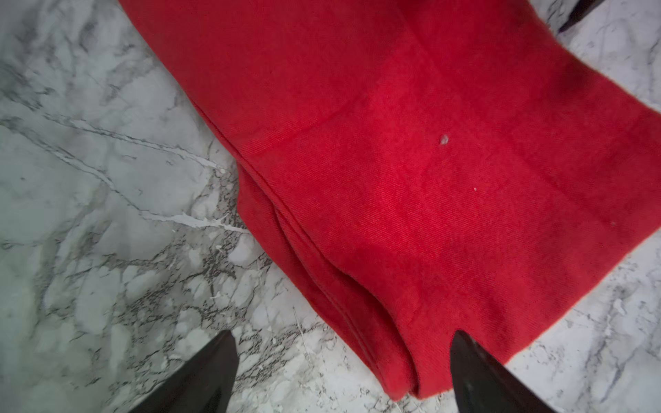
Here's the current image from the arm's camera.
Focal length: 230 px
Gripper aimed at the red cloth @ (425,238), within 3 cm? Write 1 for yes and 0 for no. 0
